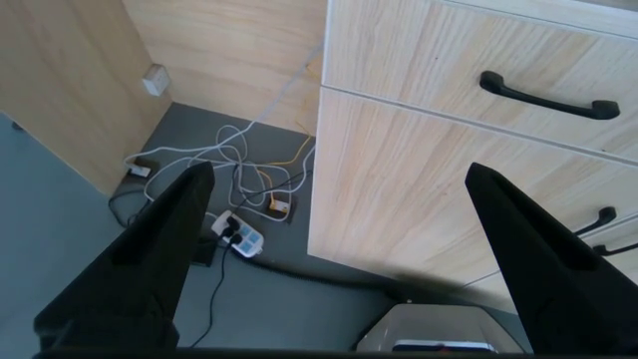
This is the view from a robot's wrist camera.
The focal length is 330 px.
Operator: How far away does the drawers at <450, 189> sit from the point where this was shot? In centimeters, please. Tell me briefly.
Robot: Around 48.8 centimeters.
Operator: How far away does pixel <258, 183> sit from the point where this was shot? In centimeters, please. Tell me briefly.
Robot: Around 106.3 centimeters.
Operator: How far away does pixel <72, 299> sit from the point where this was shot? In centimeters, please. Tell me briefly.
Robot: Around 7.0 centimeters.
Operator: How far away does pixel <90, 280> sit from the point where this was shot? In centimeters, please. Tell me briefly.
Robot: Around 7.4 centimeters.
Operator: How far away does pixel <371, 214> sit from the point where this was shot? In centimeters, please. Tell me briefly.
Robot: Around 62.2 centimeters.
Operator: How far away does pixel <146, 64> sit from the point where this was shot? In centimeters, please. Tell me briefly.
Robot: Around 101.8 centimeters.
Operator: how far away is pixel <455, 26> from the camera in this shot
In centimeters, please. Tell me briefly.
Robot: About 27.8 centimeters from the camera.
Operator: Compute the depth of pixel <204, 272> in camera coordinates. In centimeters, please. Tell me briefly.
Robot: 93.8 centimeters from the camera.
